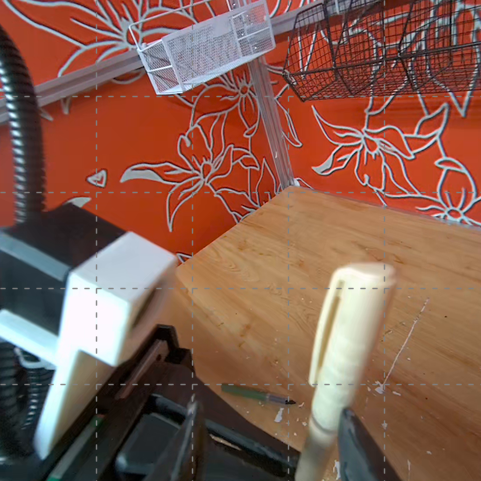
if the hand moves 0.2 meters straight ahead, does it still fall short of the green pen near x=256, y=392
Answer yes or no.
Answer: yes
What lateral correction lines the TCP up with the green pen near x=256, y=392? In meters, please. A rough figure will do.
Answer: left 0.02 meters
